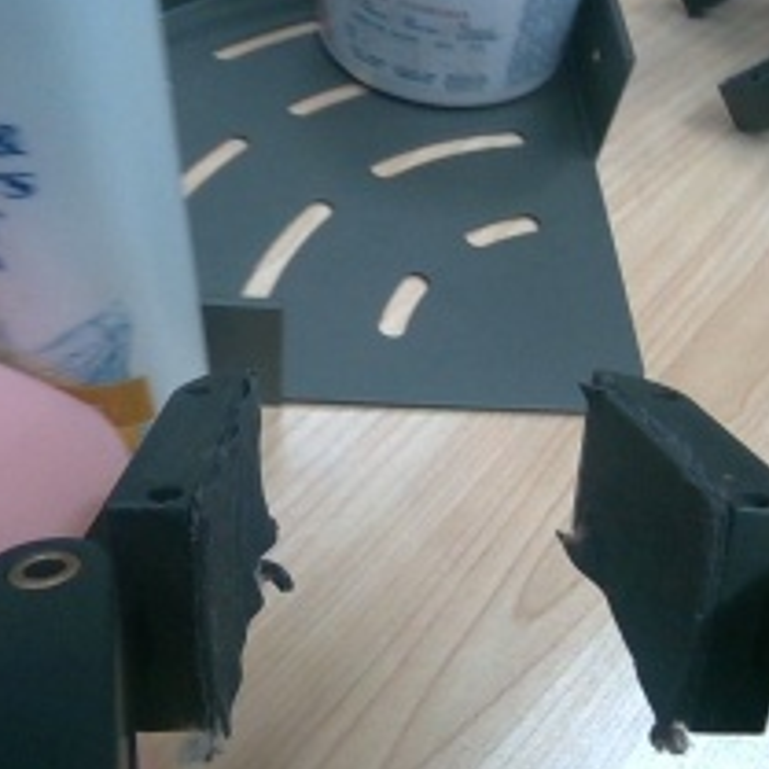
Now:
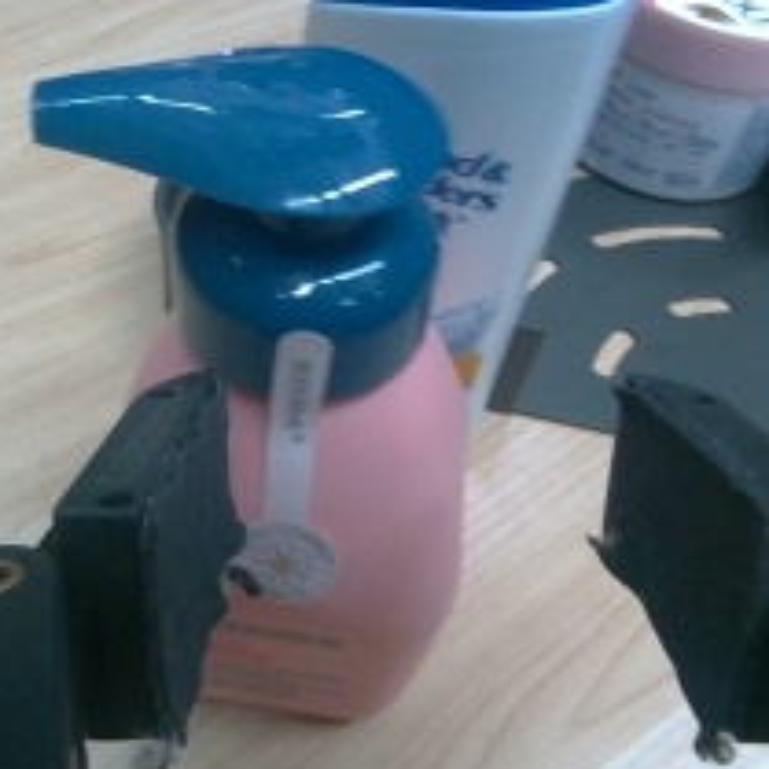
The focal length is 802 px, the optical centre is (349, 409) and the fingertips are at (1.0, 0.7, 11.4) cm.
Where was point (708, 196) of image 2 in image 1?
[502, 97]
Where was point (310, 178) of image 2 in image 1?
out of view
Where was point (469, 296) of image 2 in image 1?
[71, 315]
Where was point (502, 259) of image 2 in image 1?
[99, 254]
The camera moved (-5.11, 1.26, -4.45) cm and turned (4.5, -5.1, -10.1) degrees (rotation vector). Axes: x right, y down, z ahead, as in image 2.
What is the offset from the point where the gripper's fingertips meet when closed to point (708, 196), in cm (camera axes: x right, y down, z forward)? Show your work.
Match in image 1: (502, 97)
Lens distortion: small
With the camera's turn undone = (502, 97) rotated by (-4.5, 5.1, 10.1) degrees = (619, 198)
Parallax in x = 619 − 708 = -89 px
Pixels from centre = 619 − 349 = 270 px
Depth = (focal length × move right − pixels from centre × move ahead) ÷ parallax = (802 × (-5.11) − 270 × (-4.45)) ÷ (-89) = (-4098.22 − (-1201.5)) ÷ (-89) = -2896.72 ÷ (-89) = 32.5 cm
Right of the camera = (x − centre x) × depth ÷ focal length = (708 − 349) × 32.5 ÷ 802 = 14.5 cm
Down from the camera = (y − centre y) × depth ÷ focal length = (196 − 409) × 32.5 ÷ 802 = -8.6 cm
From the fingertips = (right, down, depth) − fingertips = (14.5, -8.6, 32.5) − (1.0, 0.7, 11.4) = (13.5, -9.3, 21.1) cm
Between the fingers? no
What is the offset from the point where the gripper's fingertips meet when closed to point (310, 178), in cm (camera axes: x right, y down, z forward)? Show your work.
Match in image 1: out of view, so can't triangulate
Estimated depth ≈ 8.7 cm
Right of the camera = (x − centre x) × depth ÷ focal length = (310 − 349) × 8.7 ÷ 802 = -0.4 cm
Down from the camera = (y − centre y) × depth ÷ focal length = (178 − 409) × 8.7 ÷ 802 = -2.5 cm
From the fingertips = (right, down, depth) − fingertips = (-0.4, -2.5, 8.7) − (1.0, 0.7, 11.4) = (-1.4, -3.2, -2.7) cm
Between the fingers? no
